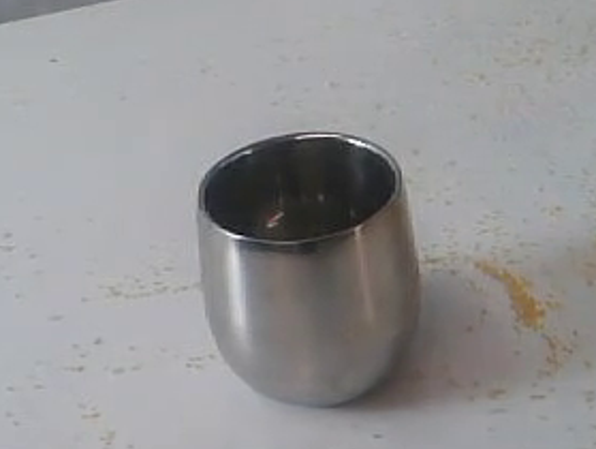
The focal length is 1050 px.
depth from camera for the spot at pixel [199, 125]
53.1 cm.

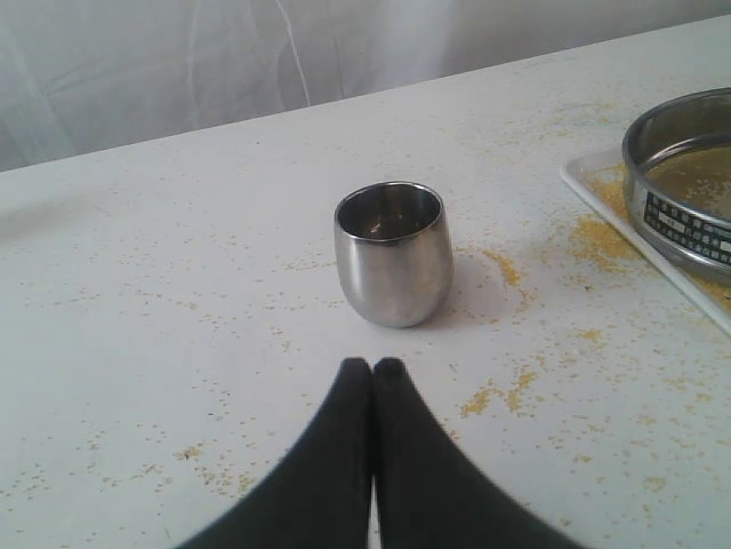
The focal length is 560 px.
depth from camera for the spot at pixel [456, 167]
51.8 cm.

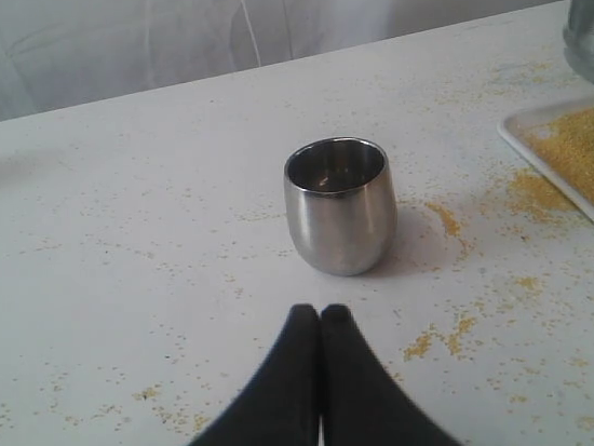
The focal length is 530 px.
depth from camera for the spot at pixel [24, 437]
29.5 cm.

